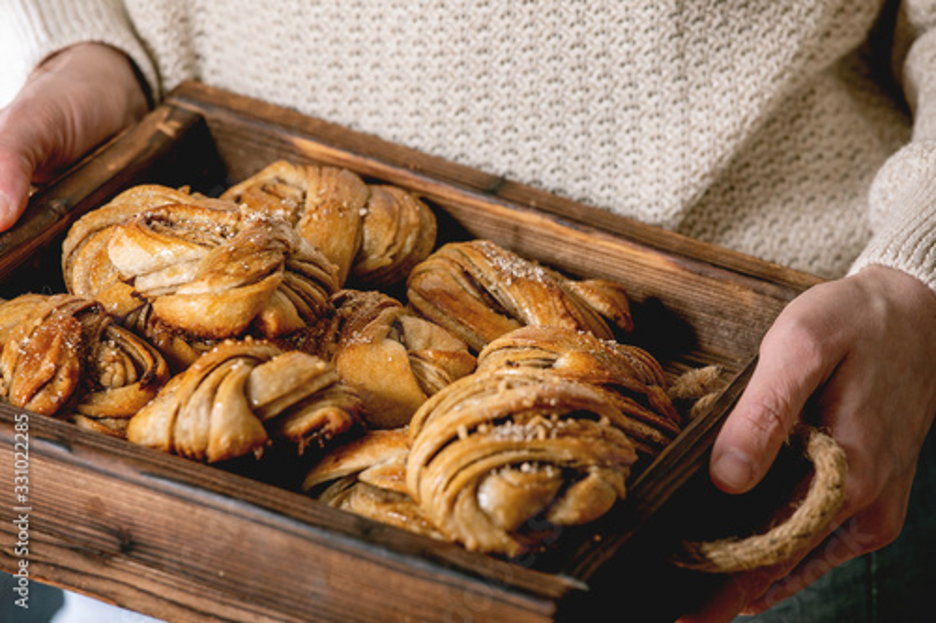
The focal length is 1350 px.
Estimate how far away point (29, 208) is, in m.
0.65
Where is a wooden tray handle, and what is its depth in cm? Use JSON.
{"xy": [789, 530], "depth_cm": 50.1}
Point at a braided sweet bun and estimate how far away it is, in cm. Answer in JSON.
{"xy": [246, 405], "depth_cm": 51.2}
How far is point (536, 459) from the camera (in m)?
0.49
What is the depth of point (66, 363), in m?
0.54
